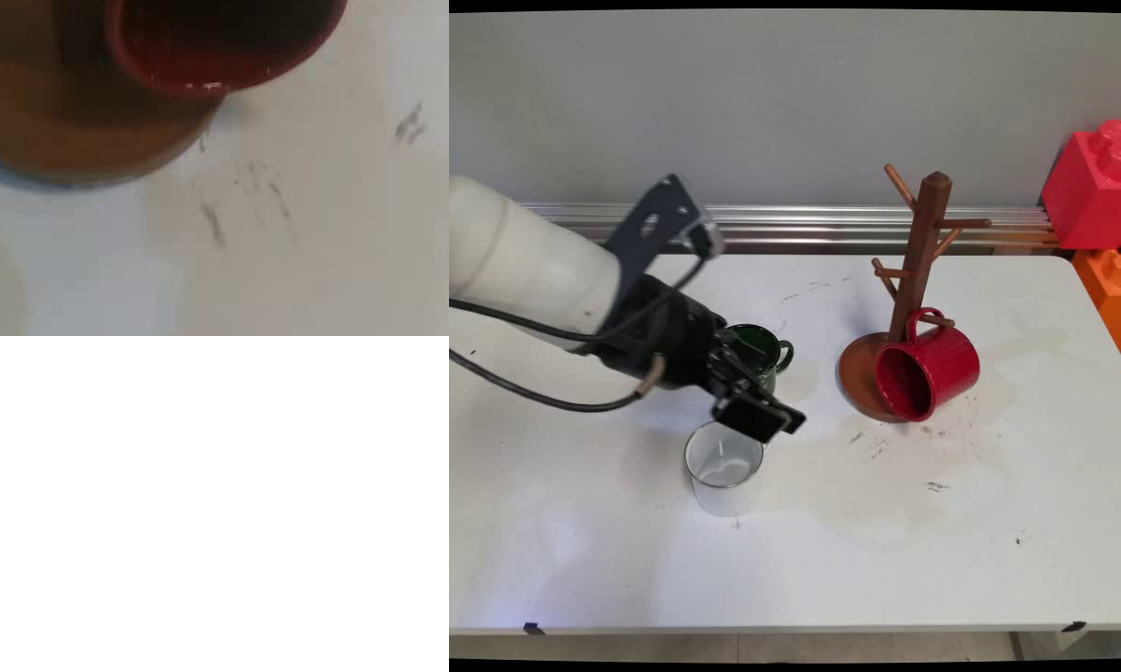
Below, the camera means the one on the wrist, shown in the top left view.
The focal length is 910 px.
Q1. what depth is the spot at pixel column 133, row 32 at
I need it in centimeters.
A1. About 37.5 centimeters from the camera.

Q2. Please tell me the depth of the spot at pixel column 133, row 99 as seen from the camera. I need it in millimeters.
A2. Close to 420 millimeters.

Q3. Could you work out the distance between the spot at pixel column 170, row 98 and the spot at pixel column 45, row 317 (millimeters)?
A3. Close to 115 millimeters.

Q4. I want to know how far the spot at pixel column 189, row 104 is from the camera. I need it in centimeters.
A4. Close to 42.1 centimeters.

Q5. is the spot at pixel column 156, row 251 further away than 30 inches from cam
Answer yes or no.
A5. No

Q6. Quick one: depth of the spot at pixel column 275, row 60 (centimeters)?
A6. It's about 38.9 centimeters away.

